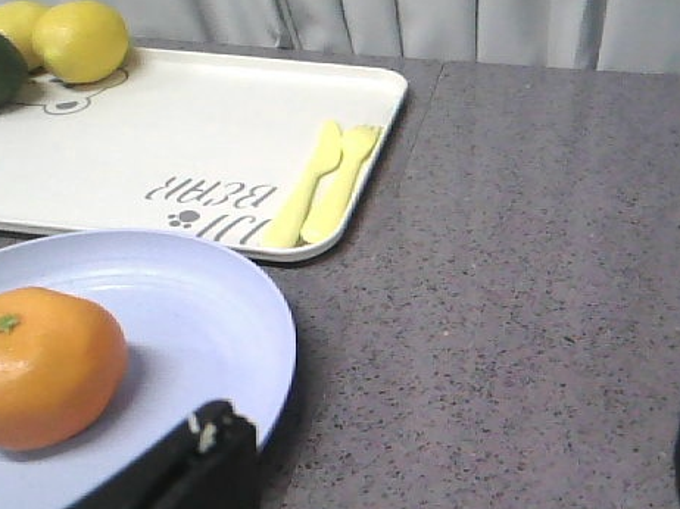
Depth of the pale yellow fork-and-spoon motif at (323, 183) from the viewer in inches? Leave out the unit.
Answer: 19.8
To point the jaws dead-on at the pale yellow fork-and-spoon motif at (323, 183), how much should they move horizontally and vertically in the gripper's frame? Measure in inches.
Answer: left: 3.6; down: 2.5
